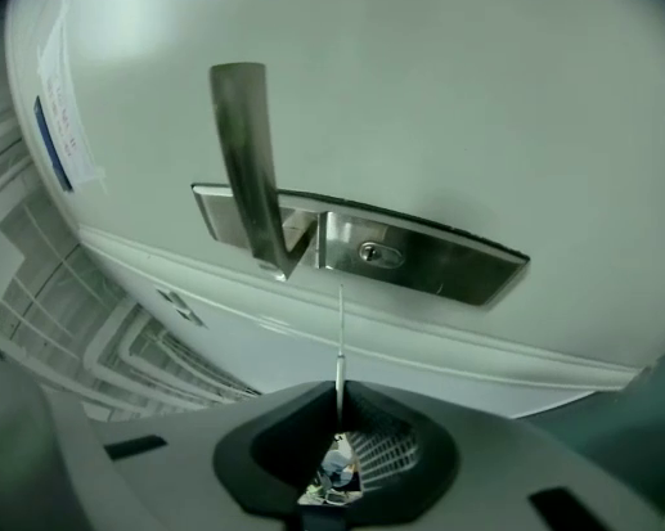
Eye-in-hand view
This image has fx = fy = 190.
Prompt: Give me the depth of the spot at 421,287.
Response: Relative to the camera, the spot at 421,287 sits at a depth of 6.7 in.

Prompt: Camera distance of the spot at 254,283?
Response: The range from the camera to the spot at 254,283 is 10.9 in.

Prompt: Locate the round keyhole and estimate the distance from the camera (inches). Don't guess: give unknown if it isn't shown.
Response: 371,253, 6.4 in

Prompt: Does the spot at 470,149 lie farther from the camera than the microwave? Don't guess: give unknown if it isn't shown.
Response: unknown

